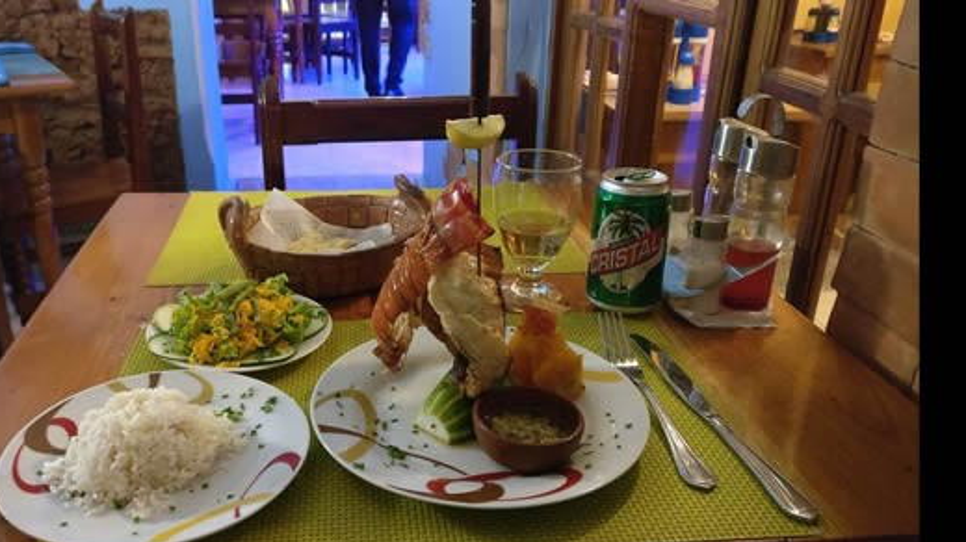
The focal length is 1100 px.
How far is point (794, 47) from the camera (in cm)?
97.4
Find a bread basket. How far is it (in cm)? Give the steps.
Pixel: (329, 264)
Edges: (234, 255), (420, 225)
Span in pixels = √((420 − 234)² + (255 − 225)²) = 188 px
True span ≈ 15.5 cm
Depth = focal length × true span ÷ span in pixels = 1100 × 15.5 ÷ 188 = 90.7 cm
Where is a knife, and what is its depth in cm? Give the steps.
Pixel: (727, 435)
Edges: (634, 335), (812, 522)
Span in pixels = √((812 − 634)² + (522 − 335)²) = 258 px
True span ≈ 15.3 cm
Depth = focal length × true span ÷ span in pixels = 1100 × 15.3 ÷ 258 = 65.2 cm
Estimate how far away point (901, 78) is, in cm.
74.2
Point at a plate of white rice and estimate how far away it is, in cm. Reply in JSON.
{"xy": [149, 459], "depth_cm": 63.6}
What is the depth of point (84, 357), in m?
0.81
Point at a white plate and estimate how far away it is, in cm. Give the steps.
Pixel: (465, 472)
Edges: (309, 412), (639, 450)
Span in pixels = √((639 − 309)² + (450 − 412)²) = 332 px
True span ≈ 20.7 cm
Depth = focal length × true span ÷ span in pixels = 1100 × 20.7 ÷ 332 = 68.6 cm
